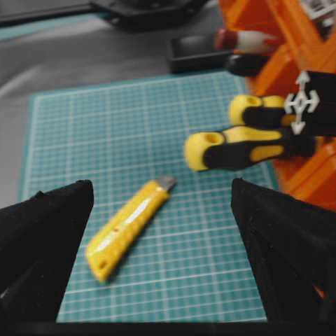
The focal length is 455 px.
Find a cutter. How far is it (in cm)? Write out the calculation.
Position in the image: (128, 225)
Opposite edges: (114, 214), (140, 233)
Apparent size = √((140 - 114)² + (233 - 214)²) = 32 px
True size ≈ 3.4 cm
Depth = focal length · true size / apparent size = 455 · 3.4 / 32 = 48.3 cm
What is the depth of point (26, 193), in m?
0.507
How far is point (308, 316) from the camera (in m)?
0.117
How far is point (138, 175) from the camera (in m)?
0.512
